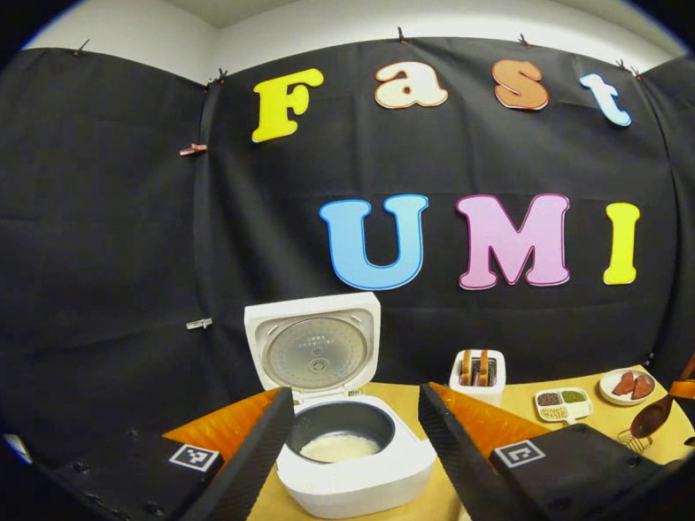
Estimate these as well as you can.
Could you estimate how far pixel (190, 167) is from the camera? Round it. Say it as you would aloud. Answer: Ninety-three centimetres
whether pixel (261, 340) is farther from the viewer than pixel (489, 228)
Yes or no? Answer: No
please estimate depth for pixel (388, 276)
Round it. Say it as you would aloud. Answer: Eighty-three centimetres
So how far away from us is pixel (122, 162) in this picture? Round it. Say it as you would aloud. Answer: Sixty-seven centimetres
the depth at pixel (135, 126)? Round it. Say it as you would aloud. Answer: Sixty-nine centimetres
